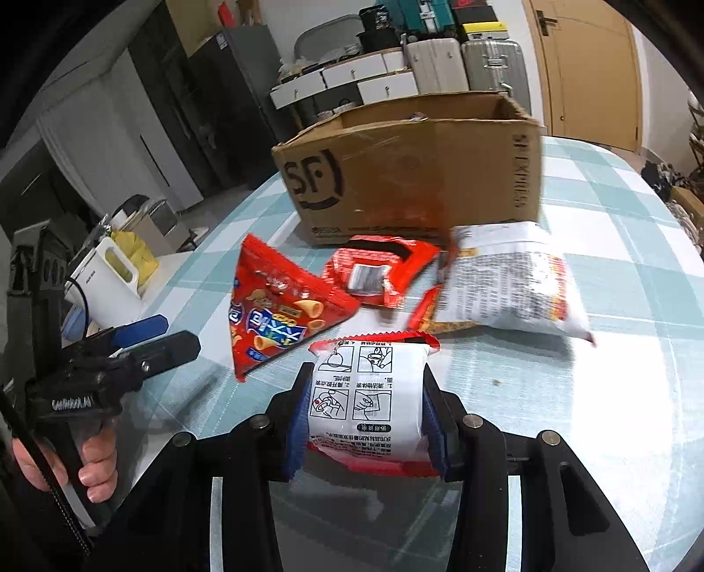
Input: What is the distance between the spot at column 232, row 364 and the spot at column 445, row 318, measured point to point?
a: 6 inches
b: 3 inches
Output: a
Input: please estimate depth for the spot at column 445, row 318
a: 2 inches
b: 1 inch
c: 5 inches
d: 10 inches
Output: c
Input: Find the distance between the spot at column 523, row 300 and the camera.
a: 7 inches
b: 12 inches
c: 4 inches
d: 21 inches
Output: c
